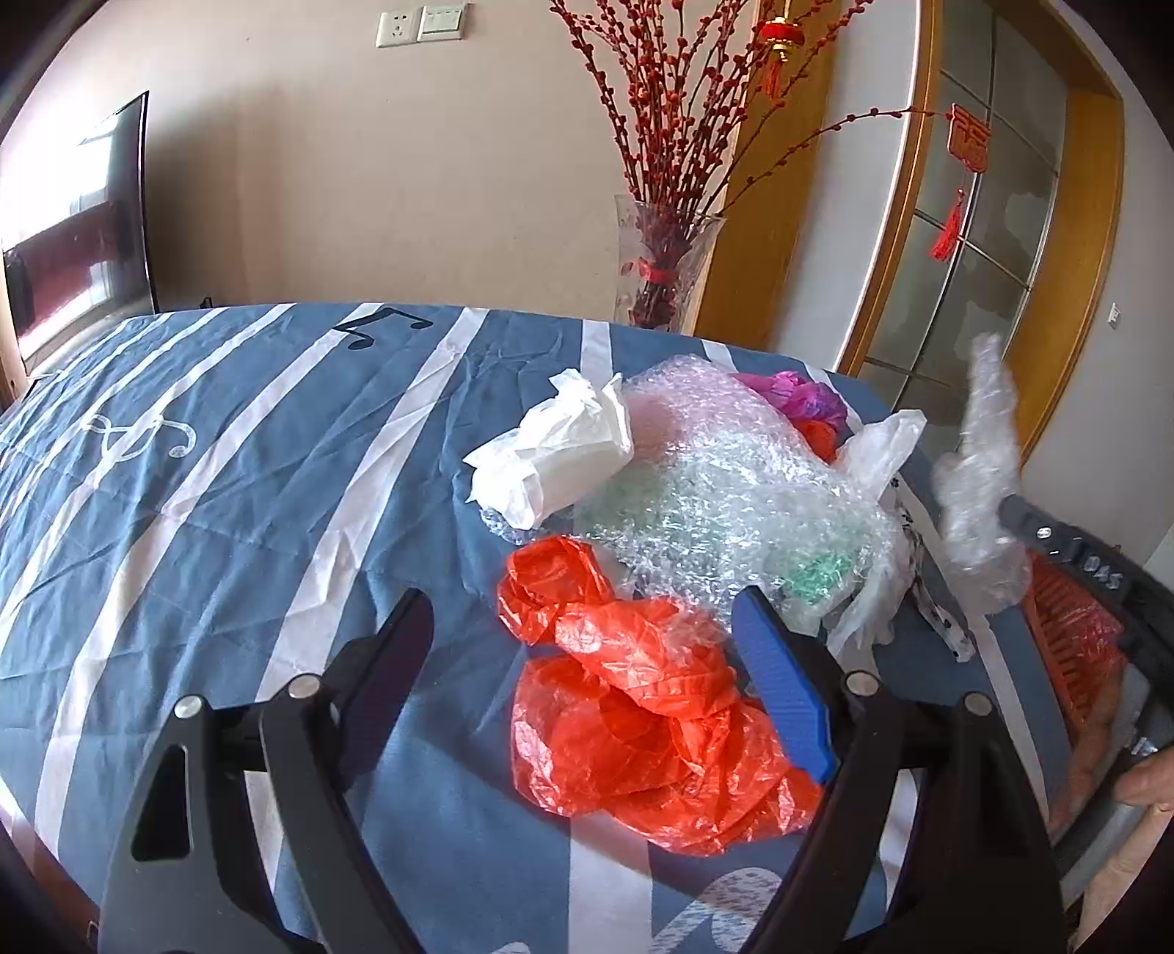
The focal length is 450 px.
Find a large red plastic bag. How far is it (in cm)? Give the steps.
Position in the image: (556, 571)
Edges: (500, 618), (593, 555)
Size in pixels = sqrt((593 - 500)**2 + (618 - 555)**2) = 112 px
Actual size ~ 4.9 cm
Distance = focal length * actual size / size in pixels = 450 * 4.9 / 112 = 19.7 cm
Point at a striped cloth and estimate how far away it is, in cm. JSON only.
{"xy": [226, 492], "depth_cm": 21.0}
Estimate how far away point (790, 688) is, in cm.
7.7
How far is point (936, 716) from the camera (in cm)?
6.0
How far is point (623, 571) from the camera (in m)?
0.194
